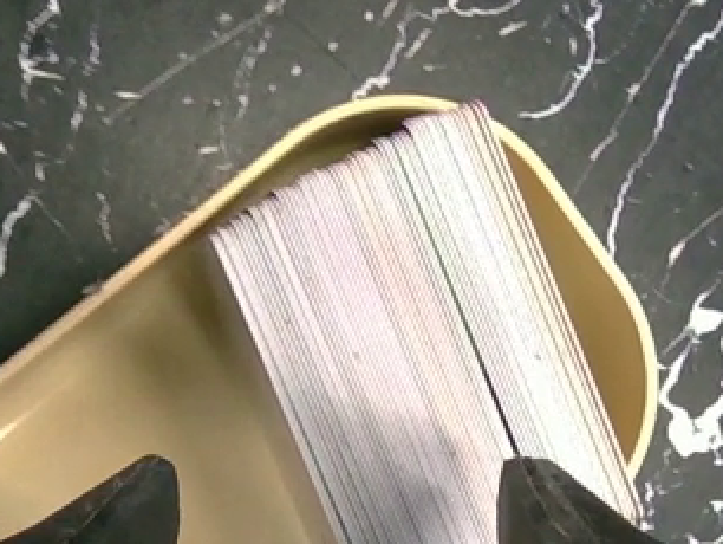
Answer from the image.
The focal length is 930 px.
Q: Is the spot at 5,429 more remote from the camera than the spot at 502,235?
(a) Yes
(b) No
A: a
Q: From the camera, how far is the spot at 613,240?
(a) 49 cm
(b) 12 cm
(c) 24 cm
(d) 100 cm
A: c
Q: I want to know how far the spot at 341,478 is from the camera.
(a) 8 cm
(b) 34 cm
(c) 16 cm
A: c
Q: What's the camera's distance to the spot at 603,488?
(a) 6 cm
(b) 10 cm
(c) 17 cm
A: c
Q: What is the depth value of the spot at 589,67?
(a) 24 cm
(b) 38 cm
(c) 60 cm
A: a
